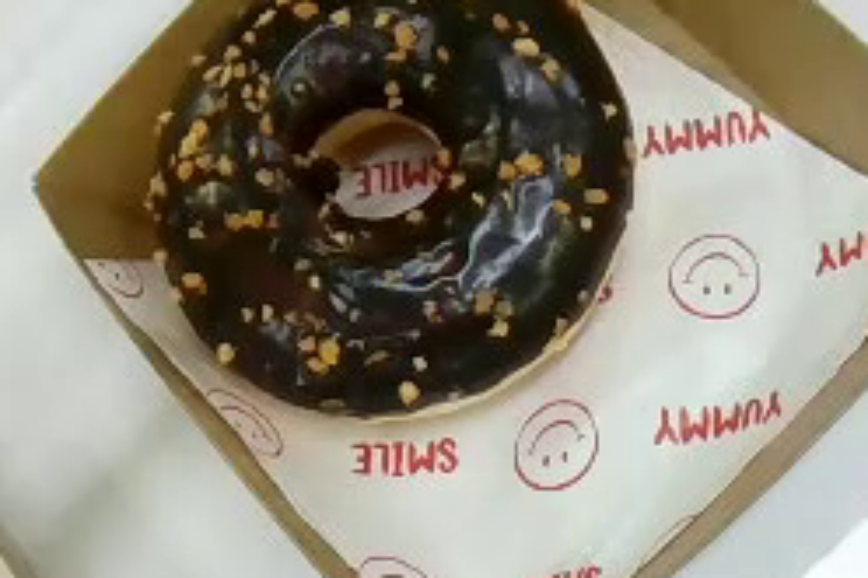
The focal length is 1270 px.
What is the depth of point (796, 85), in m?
0.229
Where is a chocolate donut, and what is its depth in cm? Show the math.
Pixel: (334, 310)
Opposite edges: (163, 237), (628, 120)
Span in pixels = √((628 − 163)² + (237 − 120)²) = 479 px
Actual span ≈ 8.9 cm
Depth = focal length × actual span / span in pixels = 1270 × 8.9 / 479 = 23.6 cm
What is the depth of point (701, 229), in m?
0.234
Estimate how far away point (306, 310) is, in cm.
22.5
